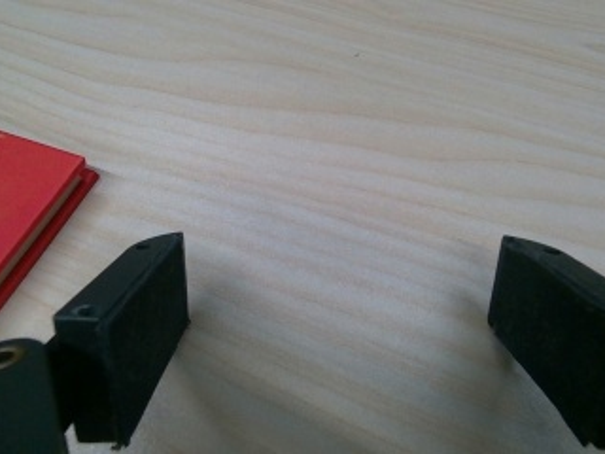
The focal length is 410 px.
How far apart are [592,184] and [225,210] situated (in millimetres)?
110

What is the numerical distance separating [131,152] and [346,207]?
0.069 m

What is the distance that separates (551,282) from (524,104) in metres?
0.092

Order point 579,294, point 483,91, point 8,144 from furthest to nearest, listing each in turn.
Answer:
1. point 483,91
2. point 8,144
3. point 579,294

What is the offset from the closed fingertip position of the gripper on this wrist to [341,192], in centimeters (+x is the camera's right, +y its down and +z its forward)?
(0.4, -1.7, 0.9)

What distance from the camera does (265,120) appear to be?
135mm

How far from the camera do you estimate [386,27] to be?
16.1 centimetres

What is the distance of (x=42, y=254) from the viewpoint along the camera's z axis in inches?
4.32

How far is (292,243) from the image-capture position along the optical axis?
0.113 m

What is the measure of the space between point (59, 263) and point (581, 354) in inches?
4.63

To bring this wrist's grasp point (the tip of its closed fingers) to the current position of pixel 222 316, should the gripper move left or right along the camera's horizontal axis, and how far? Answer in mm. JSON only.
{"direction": "left", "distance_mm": 28}

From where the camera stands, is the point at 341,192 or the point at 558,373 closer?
the point at 558,373

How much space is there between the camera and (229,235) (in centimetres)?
11.3

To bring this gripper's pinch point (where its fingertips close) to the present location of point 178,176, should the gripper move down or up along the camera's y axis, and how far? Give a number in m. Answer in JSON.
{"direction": "up", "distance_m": 0.022}

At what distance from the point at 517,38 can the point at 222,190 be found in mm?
128

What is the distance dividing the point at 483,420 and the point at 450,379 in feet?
0.034

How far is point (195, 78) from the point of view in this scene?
0.145 meters

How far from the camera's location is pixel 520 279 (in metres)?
0.079

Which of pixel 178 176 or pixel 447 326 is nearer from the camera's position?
pixel 447 326

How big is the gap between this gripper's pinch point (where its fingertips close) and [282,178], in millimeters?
27

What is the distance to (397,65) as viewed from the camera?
0.490ft

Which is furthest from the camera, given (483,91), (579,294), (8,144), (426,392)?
(483,91)

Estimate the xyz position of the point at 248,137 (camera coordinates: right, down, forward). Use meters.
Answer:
(-0.017, -0.029, 0.132)

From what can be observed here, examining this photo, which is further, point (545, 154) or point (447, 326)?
point (545, 154)

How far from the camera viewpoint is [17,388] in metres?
0.051

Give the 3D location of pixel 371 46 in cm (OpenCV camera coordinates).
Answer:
(2.6, -6.8, 15.4)

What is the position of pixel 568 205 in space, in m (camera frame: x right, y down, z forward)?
(0.078, -0.006, 0.120)
